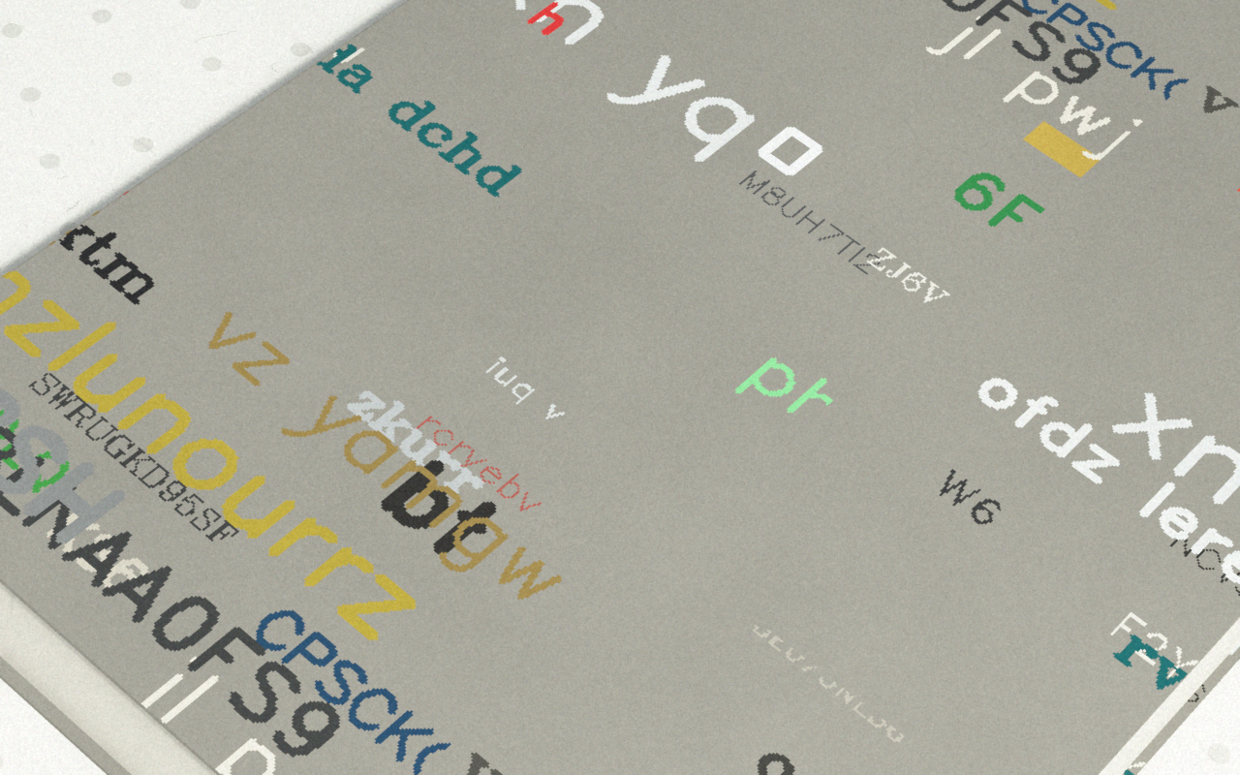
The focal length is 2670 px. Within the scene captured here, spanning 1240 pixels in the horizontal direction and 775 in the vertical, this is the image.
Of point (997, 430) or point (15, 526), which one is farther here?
point (997, 430)

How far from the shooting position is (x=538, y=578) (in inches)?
13.98

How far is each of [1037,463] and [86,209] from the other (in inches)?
6.14

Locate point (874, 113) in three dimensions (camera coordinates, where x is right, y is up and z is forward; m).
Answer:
(0.040, 0.043, 0.415)

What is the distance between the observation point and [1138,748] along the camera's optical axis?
376mm

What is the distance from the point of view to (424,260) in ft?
1.270

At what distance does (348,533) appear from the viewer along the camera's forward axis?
0.356 m

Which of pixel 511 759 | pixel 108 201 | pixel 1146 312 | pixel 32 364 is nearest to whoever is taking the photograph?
pixel 511 759

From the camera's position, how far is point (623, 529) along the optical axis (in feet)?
1.186

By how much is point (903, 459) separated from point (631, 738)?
0.061 metres

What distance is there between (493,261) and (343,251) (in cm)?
2.2

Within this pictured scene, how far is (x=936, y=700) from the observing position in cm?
35.0

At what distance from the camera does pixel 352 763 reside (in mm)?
335

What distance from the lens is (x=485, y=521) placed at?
36.0cm

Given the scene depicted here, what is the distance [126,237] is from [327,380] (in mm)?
38

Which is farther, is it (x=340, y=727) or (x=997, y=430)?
(x=997, y=430)

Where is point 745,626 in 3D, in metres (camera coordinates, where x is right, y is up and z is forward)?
(0.017, -0.032, 0.354)

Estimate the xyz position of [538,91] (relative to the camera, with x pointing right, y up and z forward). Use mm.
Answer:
(-13, 46, 410)

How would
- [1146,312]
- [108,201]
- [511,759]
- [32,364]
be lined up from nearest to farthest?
[511,759] < [32,364] < [1146,312] < [108,201]

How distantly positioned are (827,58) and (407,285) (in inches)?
3.25

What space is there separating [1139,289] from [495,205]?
97mm

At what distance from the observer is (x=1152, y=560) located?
1.207ft
